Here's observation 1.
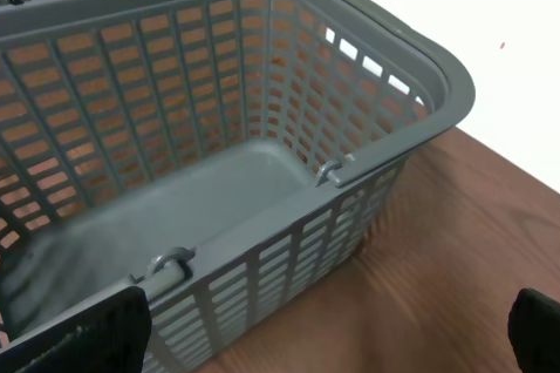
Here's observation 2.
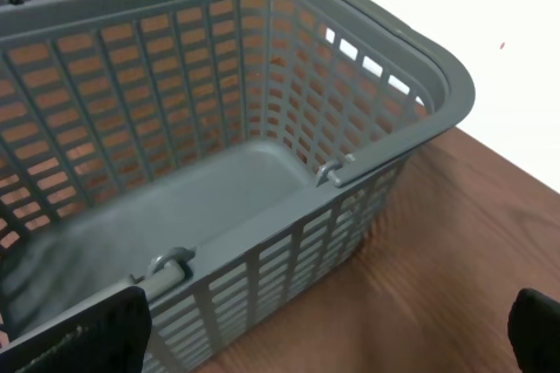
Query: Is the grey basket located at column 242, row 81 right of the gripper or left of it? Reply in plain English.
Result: I'm going with left.
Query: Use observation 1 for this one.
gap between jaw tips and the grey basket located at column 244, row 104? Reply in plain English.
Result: The fingertips are 444 mm from the grey basket located at column 244, row 104.
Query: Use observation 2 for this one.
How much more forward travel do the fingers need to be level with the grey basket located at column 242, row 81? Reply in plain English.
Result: About 422 mm, forward only.
